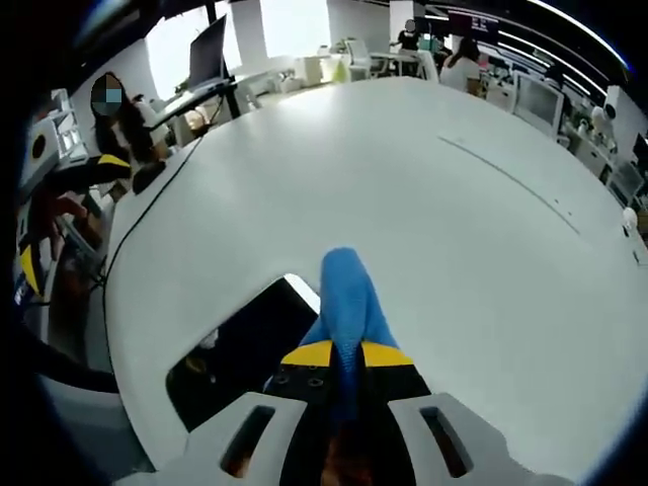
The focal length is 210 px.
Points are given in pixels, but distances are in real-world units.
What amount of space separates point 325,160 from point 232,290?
19.4 centimetres

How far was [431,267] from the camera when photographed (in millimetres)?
162

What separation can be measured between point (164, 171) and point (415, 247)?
1.652ft

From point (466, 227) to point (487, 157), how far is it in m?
0.20

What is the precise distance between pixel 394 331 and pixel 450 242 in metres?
0.10

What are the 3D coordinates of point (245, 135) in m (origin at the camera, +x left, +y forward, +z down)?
(0.179, 0.358, -0.225)

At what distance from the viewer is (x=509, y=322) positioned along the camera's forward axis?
0.12 m

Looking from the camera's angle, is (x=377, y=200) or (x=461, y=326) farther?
(x=377, y=200)

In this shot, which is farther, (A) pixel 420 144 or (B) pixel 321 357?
(A) pixel 420 144

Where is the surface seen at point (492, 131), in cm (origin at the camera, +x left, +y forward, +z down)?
(-36.7, 34.4, -27.3)

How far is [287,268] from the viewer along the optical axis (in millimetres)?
171

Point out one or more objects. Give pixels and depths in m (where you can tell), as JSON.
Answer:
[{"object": "cleaning cloth", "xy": [347, 293], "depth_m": 0.126}, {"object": "mirror", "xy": [243, 350]}]

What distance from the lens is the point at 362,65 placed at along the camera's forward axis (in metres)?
2.42

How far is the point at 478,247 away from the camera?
0.17 m

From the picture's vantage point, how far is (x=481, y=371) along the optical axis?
0.354ft

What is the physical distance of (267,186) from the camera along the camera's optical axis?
0.24m

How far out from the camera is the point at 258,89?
3.57 m

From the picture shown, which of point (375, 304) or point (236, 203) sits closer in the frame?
point (375, 304)
